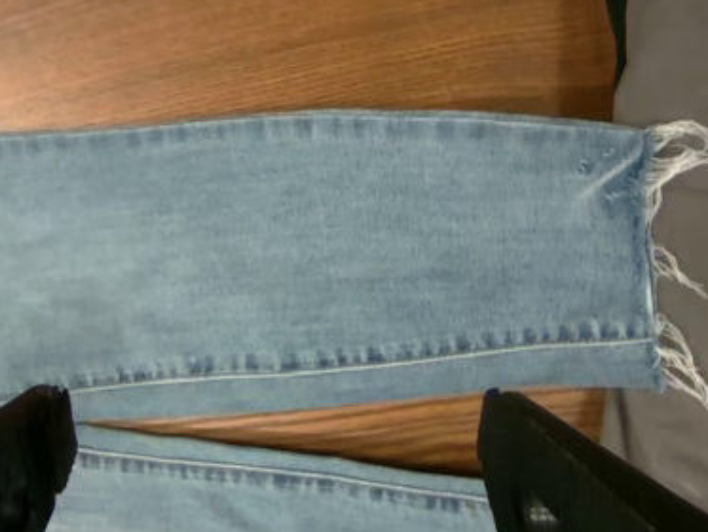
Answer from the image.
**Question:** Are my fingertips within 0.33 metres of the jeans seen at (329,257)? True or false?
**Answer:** true

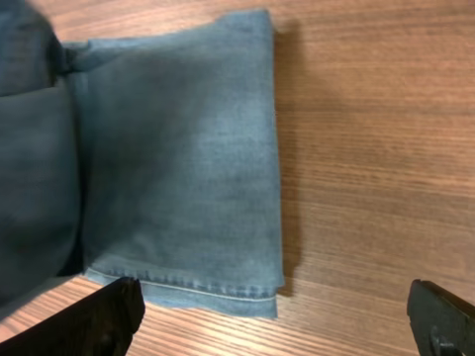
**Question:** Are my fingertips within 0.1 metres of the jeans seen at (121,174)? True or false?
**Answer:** false

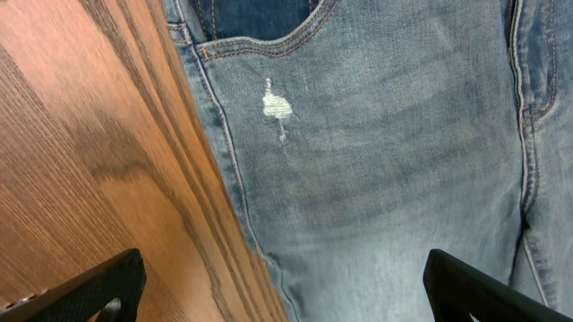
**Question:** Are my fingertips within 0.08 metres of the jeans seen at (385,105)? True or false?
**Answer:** false

